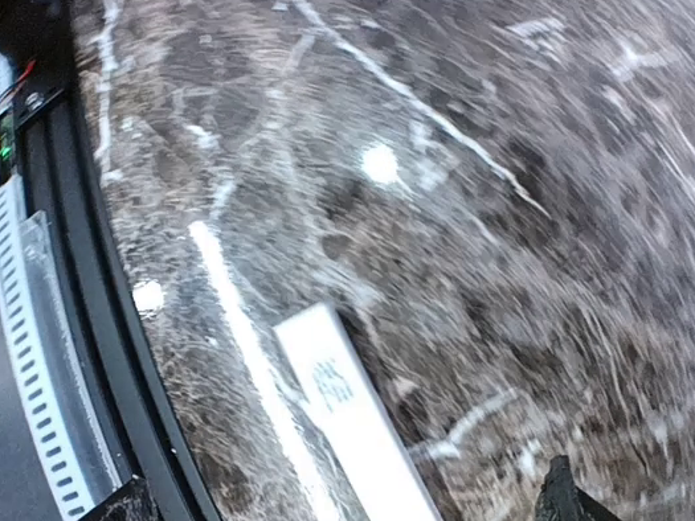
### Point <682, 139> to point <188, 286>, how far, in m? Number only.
0.324

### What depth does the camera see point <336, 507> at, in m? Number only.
0.217

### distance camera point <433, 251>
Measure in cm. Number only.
24.0

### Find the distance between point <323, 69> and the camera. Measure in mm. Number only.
277

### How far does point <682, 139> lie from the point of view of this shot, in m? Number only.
0.229

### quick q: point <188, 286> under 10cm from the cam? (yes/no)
no

